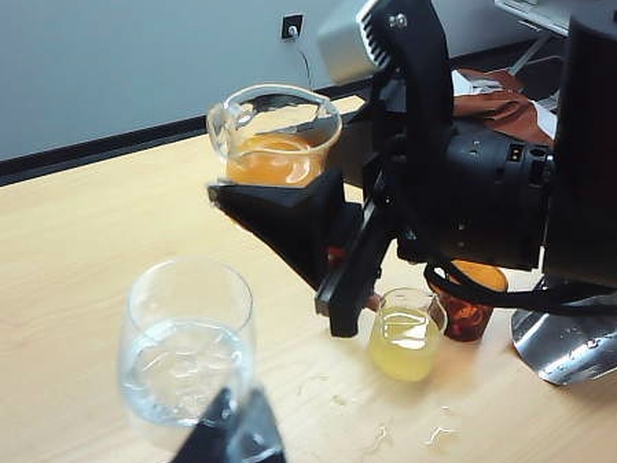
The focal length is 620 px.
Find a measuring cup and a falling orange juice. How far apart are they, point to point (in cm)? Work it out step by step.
Measuring cup: pixel (272, 132), depth ≈ 31.6 cm
Falling orange juice: pixel (278, 160), depth ≈ 30.8 cm
Gap across the image ≈ 1.4 cm
Depth gap = 31.6 − 30.8 = 0.8 cm
Straight-line distance = √(gap across the image² + depth gap²) = √(1.4² + 0.8²) = 1.6 cm
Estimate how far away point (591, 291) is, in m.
0.273
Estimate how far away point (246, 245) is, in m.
0.672
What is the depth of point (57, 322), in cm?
55.6
